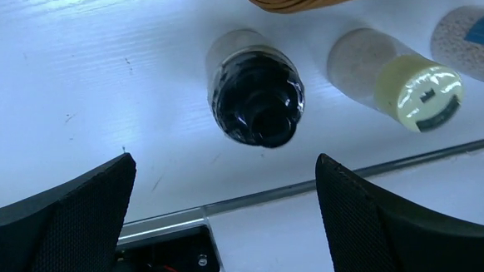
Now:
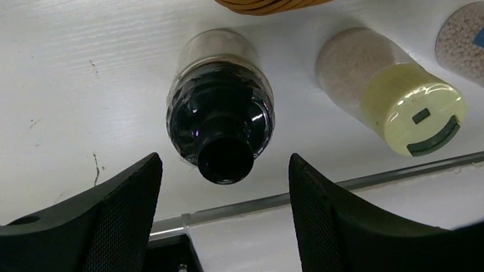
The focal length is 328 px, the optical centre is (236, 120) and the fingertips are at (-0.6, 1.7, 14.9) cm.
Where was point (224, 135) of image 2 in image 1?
[271, 105]
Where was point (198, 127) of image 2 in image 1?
[241, 106]
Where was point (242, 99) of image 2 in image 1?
[280, 79]
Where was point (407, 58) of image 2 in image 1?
[410, 51]
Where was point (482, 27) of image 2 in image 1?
[472, 25]
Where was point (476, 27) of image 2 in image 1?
[466, 26]
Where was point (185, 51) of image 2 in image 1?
[214, 48]
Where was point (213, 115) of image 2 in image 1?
[256, 93]
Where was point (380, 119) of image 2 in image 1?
[392, 99]
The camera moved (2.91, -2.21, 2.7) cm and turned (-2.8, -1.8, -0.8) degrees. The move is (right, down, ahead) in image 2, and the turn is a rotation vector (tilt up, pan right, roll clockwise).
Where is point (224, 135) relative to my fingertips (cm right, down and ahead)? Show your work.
Same point in image 1: (271, 105)
Lens distortion: small
With the camera's turn undone = (271, 105) rotated by (2.8, 1.8, 0.8) degrees = (282, 89)
Disparity in x = 282 - 224 = 58 px
Pixels from centre = 282 - 236 = 46 px
Depth = (focal length × move right - pixels from centre × move ahead) / disparity = (328 × 2.91 - 46 × 2.7) / 58 = (954.48 - 124.2) / 58 = 830.28 / 58 = 14.3 cm
Right of the camera = (x - centre x) × depth / focal length = (224 - 236) × 14.3 / 328 = -0.5 cm
Down from the camera = (y - centre y) × depth / focal length = (135 - 120) × 14.3 / 328 = 0.7 cm
Offset = (right, down, depth) - fingertips = (-0.5, 0.7, 14.3) - (-0.6, 1.7, 14.9) = (0.1, -1.0, -0.6) cm
Is that point where the fingertips would close? maybe
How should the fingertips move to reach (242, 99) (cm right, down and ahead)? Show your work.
Same point in image 1: (280, 79)
Lens distortion: small
With the camera's turn undone = (280, 79) rotated by (2.8, 1.8, 0.8) degrees = (292, 63)
Disparity in x = 292 - 242 = 50 px
Pixels from centre = 292 - 236 = 56 px
Depth = (focal length × move right - pixels from centre × move ahead) / disparity = (328 × 2.91 - 56 × 2.7) / 50 = (954.48 - 151.2) / 50 = 803.28 / 50 = 16.1 cm
Right of the camera = (x - centre x) × depth / focal length = (242 - 236) × 16.1 / 328 = 0.3 cm
Down from the camera = (y - centre y) × depth / focal length = (99 - 120) × 16.1 / 328 = -1.0 cm
Offset = (right, down, depth) - fingertips = (0.3, -1.0, 16.1) - (-0.6, 1.7, 14.9) = (0.9, -2.7, 1.2) cm
Is that point where the fingertips would close? no
